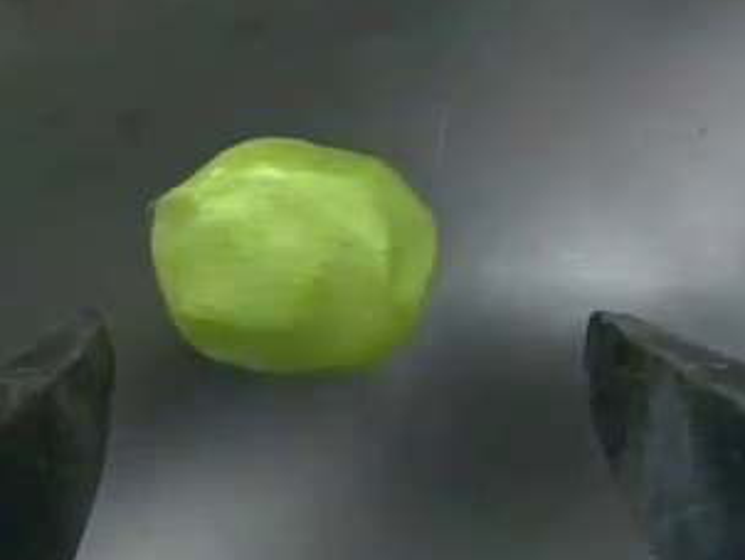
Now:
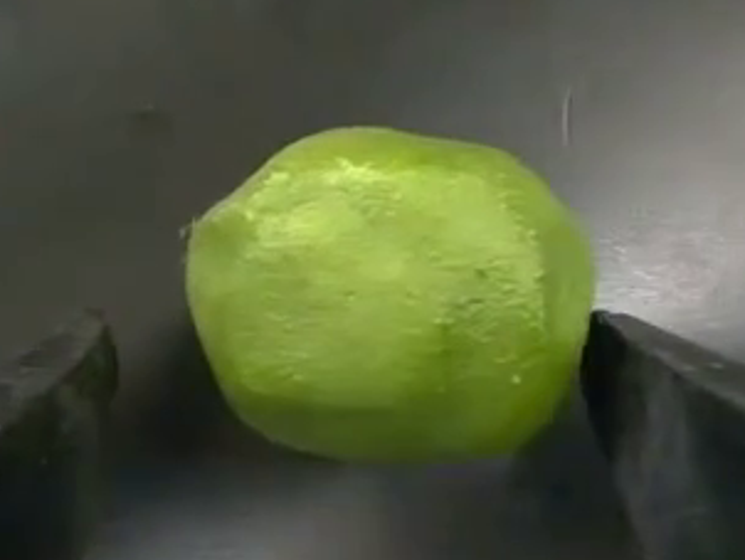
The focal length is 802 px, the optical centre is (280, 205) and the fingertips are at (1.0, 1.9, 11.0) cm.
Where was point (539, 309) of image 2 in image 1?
[384, 271]
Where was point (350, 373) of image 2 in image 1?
[258, 307]
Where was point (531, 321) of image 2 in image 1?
[378, 279]
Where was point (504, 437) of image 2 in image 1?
[364, 358]
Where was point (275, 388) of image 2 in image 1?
[208, 315]
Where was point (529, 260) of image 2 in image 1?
[379, 238]
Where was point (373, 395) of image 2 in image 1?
[274, 323]
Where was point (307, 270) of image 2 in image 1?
[231, 235]
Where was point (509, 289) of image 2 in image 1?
[364, 257]
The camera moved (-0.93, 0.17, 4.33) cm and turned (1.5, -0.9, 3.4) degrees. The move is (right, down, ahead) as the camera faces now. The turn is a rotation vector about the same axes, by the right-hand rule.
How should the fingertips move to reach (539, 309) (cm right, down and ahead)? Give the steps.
Same point in image 1: (384, 271)
Lens distortion: small
Corrected for the turn = (384, 271) rotated by (-1.5, 0.9, -3.4) degrees = (401, 286)
Disparity in x = 401 - 539 = -138 px
Pixels from centre = 401 - 280 = 121 px
Depth = (focal length * move right - pixels from centre * move ahead) / disparity = (802 * (-0.93) - 121 * 4.33) / (-138) = (-745.86 - 523.93) / (-138) = -1269.79 / (-138) = 9.2 cm
Right of the camera = (x - centre x) * depth / focal length = (539 - 280) * 9.2 / 802 = 3.0 cm
Down from the camera = (y - centre y) * depth / focal length = (309 - 205) * 9.2 / 802 = 1.2 cm
Offset = (right, down, depth) - fingertips = (3.0, 1.2, 9.2) - (1.0, 1.9, 11.0) = (2.0, -0.7, -1.8) cm
Between the fingers? maybe
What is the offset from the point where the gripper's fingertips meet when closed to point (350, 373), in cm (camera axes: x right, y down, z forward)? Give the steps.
Same point in image 1: (258, 307)
Lens distortion: small
Corrected for the turn = (258, 307) rotated by (-1.5, 0.9, -3.4) degrees = (277, 329)
Disparity in x = 277 - 350 = -73 px
Pixels from centre = 277 - 280 = -3 px
Depth = (focal length * move right - pixels from centre * move ahead) / disparity = (802 * (-0.93) - (-3) * 4.33) / (-73) = (-745.86 - (-12.99)) / (-73) = -732.87 / (-73) = 10.0 cm
Right of the camera = (x - centre x) * depth / focal length = (350 - 280) * 10.0 / 802 = 0.9 cm
Down from the camera = (y - centre y) * depth / focal length = (373 - 205) * 10.0 / 802 = 2.1 cm
Offset = (right, down, depth) - fingertips = (0.9, 2.1, 10.0) - (1.0, 1.9, 11.0) = (-0.1, 0.2, -1.0) cm
Between the fingers? yes
